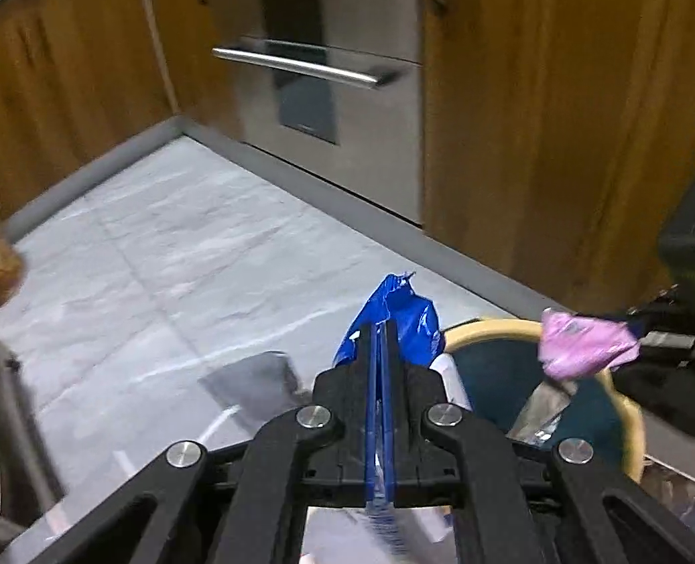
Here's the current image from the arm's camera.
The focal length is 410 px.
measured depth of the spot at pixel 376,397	9.3 centimeters
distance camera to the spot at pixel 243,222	101.1 centimeters
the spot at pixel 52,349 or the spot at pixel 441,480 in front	the spot at pixel 441,480
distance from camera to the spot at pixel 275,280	86.5 centimeters
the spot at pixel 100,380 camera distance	72.4 centimeters
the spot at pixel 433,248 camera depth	78.1 centimeters
